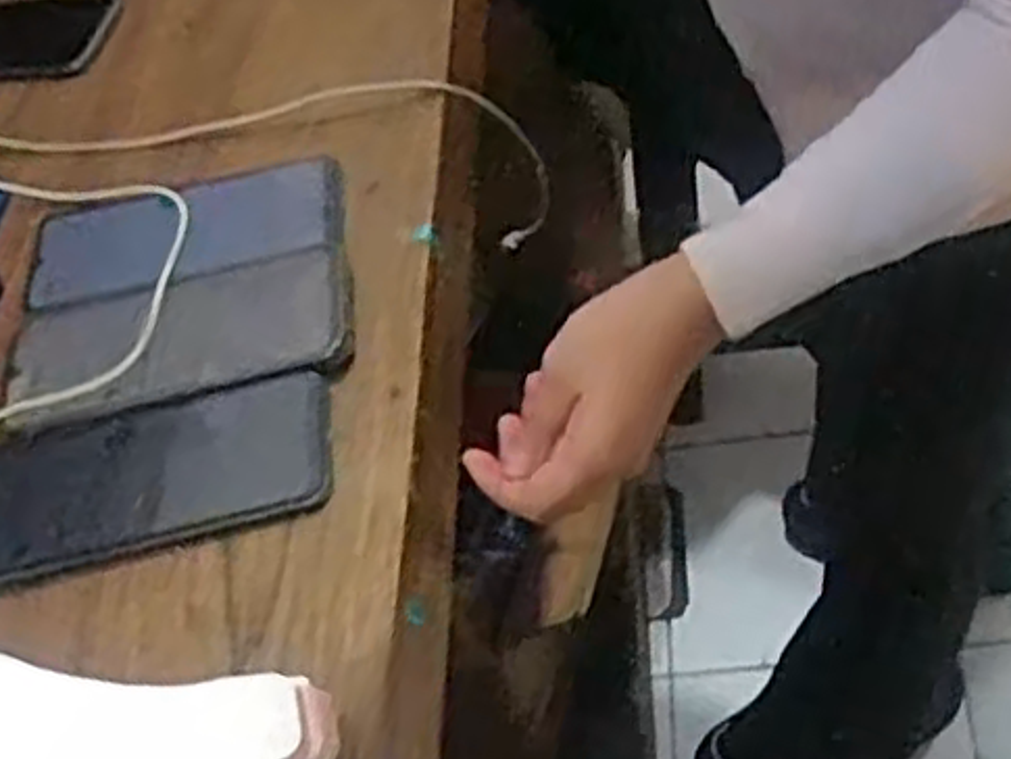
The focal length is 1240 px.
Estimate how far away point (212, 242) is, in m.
0.653
